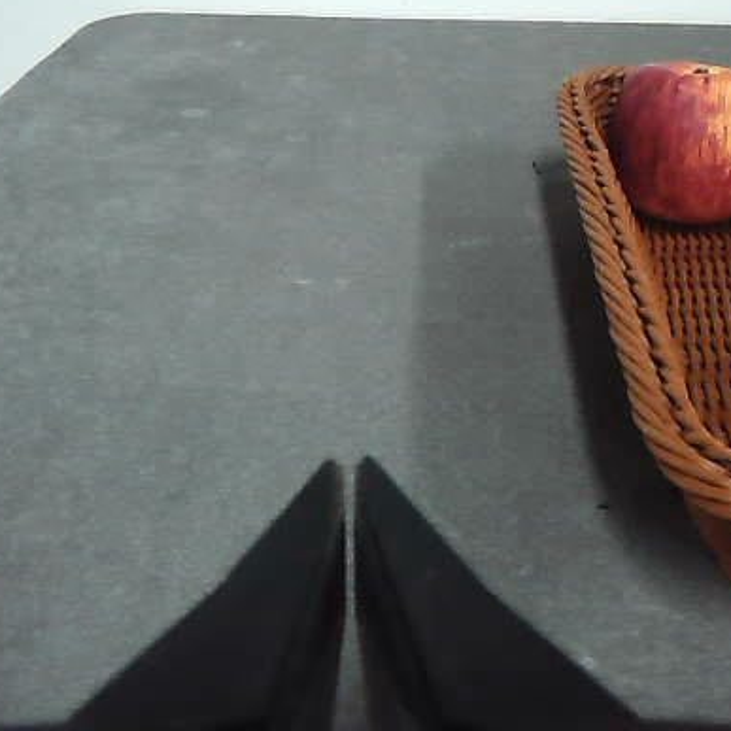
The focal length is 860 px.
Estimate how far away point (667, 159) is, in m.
0.362
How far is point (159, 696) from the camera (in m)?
0.070
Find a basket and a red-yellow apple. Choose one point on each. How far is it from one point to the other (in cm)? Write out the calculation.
Basket: at (728, 314), depth ≈ 33.4 cm
Red-yellow apple: at (696, 125), depth ≈ 35.5 cm
Gap across the image ≈ 7.7 cm
Depth gap = 35.5 − 33.4 = 2.1 cm
Straight-line distance = √(gap across the image² + depth gap²) = √(7.7² + 2.1²) = 8.0 cm
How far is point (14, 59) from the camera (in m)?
0.744
